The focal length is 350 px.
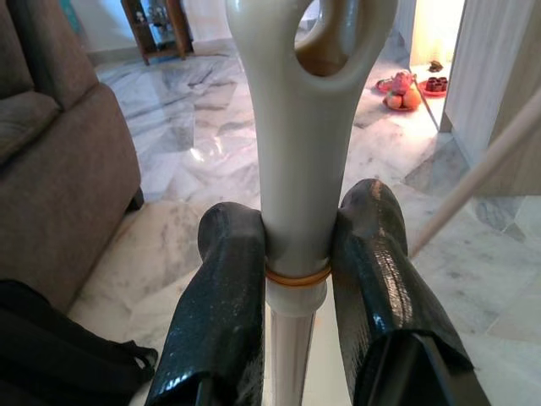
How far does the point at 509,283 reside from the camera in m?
0.836

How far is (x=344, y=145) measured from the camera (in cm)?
7.6

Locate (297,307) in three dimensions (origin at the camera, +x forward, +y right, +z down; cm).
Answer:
(10.9, 0.7, 3.4)

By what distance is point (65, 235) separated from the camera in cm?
84.8

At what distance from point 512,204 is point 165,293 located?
1031 millimetres

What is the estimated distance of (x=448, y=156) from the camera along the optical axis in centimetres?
121.8

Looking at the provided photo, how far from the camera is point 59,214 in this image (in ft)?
2.734

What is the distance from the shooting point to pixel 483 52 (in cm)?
95.1

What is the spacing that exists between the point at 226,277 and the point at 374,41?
2.06 inches

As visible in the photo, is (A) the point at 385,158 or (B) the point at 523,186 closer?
(B) the point at 523,186

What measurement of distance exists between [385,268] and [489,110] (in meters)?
1.056

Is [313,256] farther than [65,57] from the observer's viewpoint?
No

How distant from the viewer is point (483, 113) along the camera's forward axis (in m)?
0.962

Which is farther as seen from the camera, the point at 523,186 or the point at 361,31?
the point at 523,186

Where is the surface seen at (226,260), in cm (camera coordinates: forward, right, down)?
(7.0, -1.0, 1.2)

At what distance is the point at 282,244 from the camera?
91mm

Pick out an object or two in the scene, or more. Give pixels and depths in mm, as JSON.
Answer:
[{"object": "cream broom handle", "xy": [305, 169], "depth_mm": 75}]

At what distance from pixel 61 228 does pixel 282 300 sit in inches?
35.23
